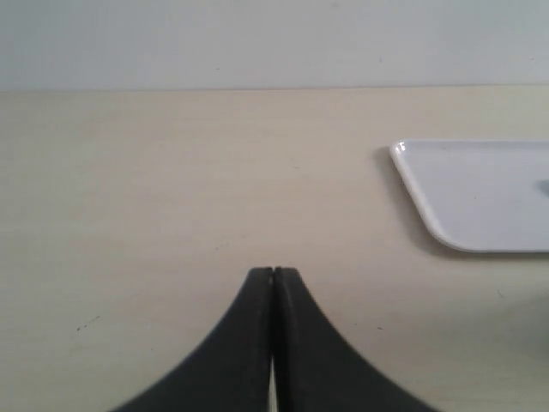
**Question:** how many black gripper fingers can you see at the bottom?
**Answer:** two of them

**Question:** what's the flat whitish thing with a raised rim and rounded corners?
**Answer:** a white tray

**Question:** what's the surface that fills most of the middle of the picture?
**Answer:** it's a light wood-coloured tabletop.

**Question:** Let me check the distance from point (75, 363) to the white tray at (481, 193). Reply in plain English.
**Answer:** Close to 0.366 m.

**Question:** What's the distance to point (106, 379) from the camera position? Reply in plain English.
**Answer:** 0.262 m or so.

